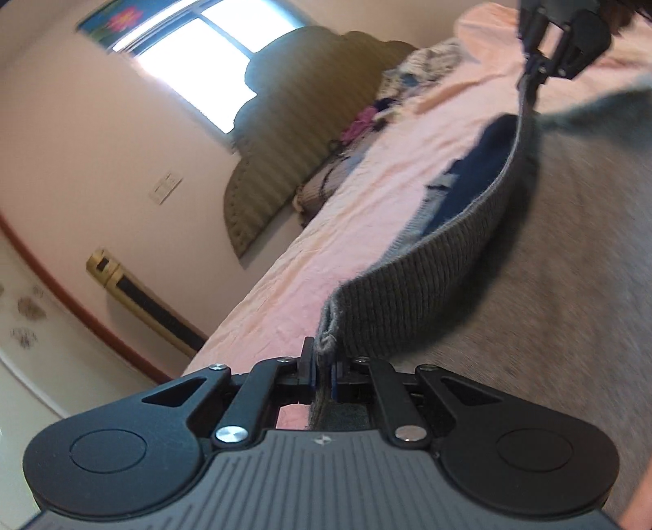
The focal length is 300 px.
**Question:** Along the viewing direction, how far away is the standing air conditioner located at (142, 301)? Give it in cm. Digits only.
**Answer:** 108

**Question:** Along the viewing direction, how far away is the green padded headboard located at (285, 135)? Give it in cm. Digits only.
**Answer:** 147

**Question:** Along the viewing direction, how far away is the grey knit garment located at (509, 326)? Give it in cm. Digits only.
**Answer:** 17

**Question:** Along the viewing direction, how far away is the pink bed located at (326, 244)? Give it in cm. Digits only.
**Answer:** 56

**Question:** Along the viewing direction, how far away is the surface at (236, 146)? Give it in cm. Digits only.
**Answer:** 141

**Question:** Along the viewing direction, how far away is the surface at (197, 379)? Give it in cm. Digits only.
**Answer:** 8

